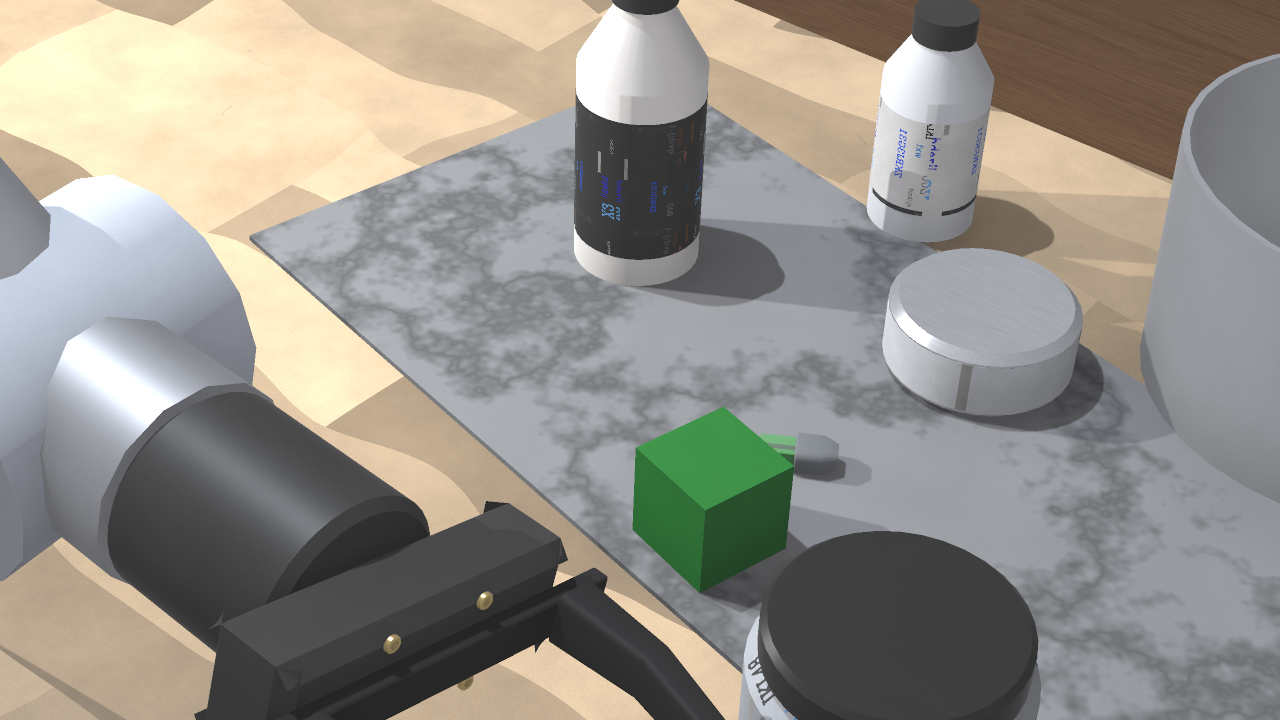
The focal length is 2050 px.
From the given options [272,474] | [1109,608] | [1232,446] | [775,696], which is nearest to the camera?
[272,474]

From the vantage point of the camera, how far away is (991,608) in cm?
60.4

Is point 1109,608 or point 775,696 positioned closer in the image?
point 775,696

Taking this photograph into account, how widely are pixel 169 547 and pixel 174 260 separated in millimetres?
101

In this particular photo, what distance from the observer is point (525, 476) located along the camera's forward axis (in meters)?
0.852

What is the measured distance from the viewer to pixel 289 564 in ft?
1.698

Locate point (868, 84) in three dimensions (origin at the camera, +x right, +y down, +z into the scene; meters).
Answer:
(0.124, -0.149, 1.113)

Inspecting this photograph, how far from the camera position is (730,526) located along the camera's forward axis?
0.790 m

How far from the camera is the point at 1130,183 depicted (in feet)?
3.427

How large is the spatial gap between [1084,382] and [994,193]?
6.09 inches

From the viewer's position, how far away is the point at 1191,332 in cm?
85.7

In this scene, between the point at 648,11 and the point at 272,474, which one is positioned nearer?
the point at 272,474

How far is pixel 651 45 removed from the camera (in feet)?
2.925

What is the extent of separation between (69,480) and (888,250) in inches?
20.42

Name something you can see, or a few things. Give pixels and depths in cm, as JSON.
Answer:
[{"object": "block", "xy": [711, 498], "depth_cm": 77.9}, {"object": "can", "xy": [982, 332], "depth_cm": 88.0}]

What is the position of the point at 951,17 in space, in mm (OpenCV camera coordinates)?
(142, -157, 939)

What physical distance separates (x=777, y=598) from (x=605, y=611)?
7.1 cm

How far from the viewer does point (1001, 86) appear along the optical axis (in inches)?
116.38
